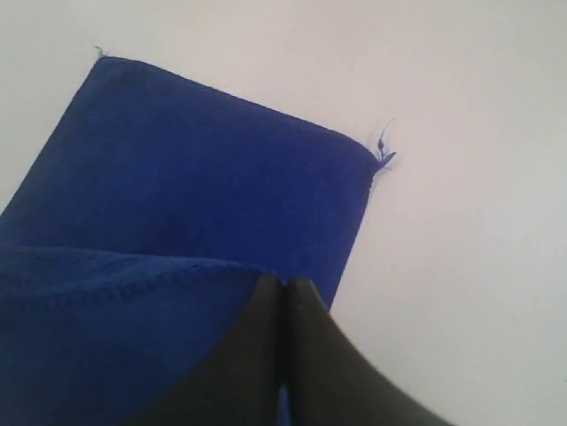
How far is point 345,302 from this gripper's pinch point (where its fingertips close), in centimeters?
24.7

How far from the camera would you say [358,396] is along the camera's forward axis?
0.066 metres

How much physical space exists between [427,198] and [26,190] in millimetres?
352

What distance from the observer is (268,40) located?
0.446 metres

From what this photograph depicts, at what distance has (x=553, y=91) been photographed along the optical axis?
1.409 feet

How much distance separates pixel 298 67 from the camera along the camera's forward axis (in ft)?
1.427

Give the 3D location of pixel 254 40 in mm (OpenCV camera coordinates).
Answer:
(-28, -156, 446)

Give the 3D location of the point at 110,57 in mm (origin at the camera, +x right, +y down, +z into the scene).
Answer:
(-169, -134, 432)

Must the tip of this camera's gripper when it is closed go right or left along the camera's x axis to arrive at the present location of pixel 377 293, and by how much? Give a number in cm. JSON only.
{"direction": "right", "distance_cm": 7.8}

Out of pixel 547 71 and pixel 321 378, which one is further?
pixel 547 71

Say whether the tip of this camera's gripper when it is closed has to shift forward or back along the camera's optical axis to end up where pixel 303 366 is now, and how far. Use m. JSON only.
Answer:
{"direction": "back", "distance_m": 0.045}

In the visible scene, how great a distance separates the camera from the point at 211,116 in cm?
40.0

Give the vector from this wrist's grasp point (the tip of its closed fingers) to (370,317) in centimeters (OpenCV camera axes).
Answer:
(7.1, 6.7, 23.1)

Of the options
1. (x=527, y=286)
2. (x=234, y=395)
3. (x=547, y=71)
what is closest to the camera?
(x=234, y=395)

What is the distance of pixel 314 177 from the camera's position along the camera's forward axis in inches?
15.24

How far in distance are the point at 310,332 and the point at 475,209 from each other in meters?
0.341

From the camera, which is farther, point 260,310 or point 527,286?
point 527,286

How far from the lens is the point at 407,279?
1.190ft

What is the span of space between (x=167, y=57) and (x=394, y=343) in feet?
1.104

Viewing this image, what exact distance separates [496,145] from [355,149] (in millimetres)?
131

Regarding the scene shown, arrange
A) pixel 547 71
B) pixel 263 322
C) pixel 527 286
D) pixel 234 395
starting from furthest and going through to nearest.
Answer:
pixel 547 71, pixel 527 286, pixel 263 322, pixel 234 395

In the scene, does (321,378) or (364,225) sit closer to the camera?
(321,378)

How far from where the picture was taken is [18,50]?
436 millimetres

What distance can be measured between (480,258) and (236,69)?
0.283m

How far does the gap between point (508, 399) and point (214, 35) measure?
0.413 meters

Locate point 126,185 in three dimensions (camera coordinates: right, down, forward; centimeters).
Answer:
(-13.5, -0.7, 37.7)

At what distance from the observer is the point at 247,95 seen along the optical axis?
422 mm
